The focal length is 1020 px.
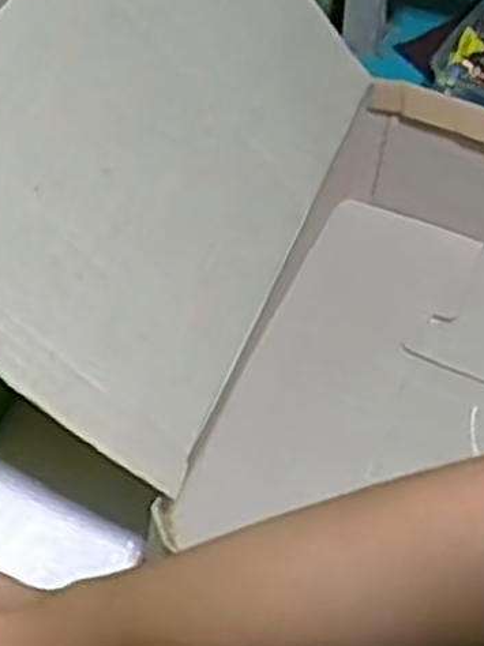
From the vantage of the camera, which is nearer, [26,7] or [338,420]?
[26,7]

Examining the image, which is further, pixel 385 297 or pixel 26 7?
pixel 385 297

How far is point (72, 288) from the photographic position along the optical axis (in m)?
0.457

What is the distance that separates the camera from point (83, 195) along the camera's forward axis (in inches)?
18.62

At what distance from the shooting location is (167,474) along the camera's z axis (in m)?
0.457

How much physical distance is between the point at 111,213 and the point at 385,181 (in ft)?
0.882

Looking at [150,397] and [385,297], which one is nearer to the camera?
[150,397]

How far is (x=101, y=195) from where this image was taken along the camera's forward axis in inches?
18.89

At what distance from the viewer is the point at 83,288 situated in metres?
0.461

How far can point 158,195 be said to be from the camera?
50.4 centimetres

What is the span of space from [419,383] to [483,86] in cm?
37.7

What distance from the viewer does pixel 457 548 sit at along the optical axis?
0.346m

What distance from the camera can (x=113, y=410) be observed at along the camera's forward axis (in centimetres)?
45.4

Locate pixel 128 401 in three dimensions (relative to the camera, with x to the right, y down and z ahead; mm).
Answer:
(-50, 34, 461)

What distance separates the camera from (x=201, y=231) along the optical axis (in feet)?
1.689

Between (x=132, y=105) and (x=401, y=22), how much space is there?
604 millimetres

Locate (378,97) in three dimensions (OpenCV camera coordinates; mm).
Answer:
(86, -143, 637)

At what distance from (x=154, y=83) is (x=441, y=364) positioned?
252mm

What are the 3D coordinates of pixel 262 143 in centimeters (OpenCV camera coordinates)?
(1.1, -9.8, 55.3)

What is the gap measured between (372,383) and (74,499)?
18.9cm

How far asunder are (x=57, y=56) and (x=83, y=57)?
0.016 metres
